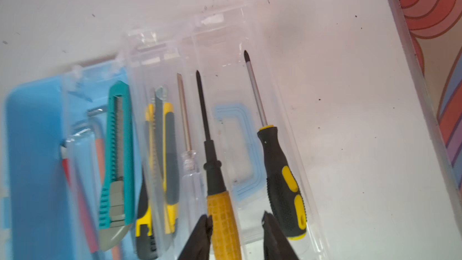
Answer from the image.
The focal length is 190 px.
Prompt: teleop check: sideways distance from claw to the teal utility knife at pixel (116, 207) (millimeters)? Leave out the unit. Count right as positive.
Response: -113

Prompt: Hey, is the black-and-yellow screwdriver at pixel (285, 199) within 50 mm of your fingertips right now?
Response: No.

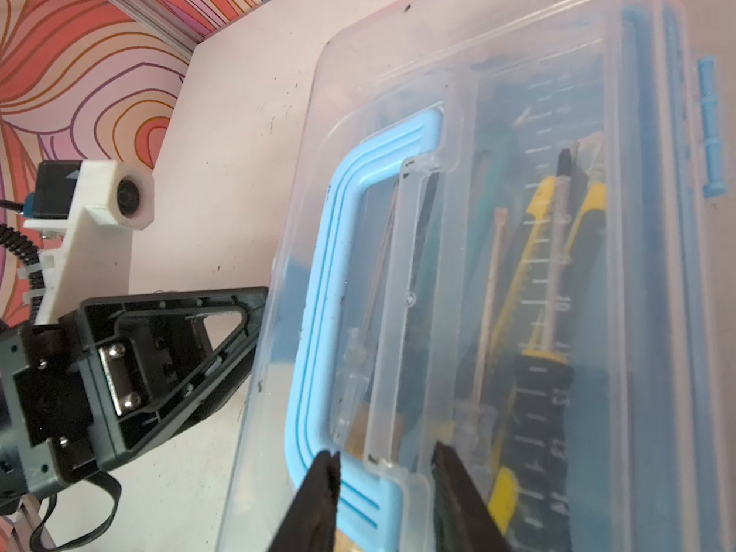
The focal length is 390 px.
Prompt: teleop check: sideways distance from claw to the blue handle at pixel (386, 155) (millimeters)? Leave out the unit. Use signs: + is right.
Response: +5

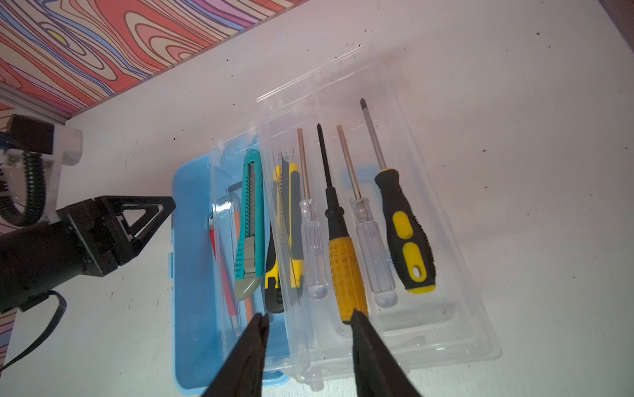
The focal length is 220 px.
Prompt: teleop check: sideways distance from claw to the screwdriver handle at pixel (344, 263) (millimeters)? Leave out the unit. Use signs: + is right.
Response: +31

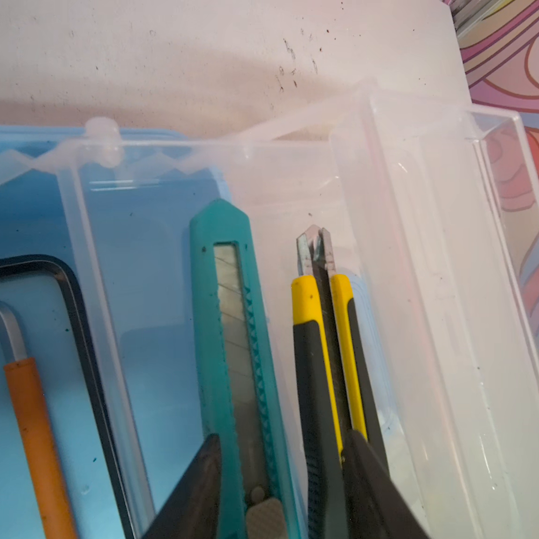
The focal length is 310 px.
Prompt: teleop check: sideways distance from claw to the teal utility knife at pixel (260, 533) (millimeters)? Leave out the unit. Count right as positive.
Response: -6

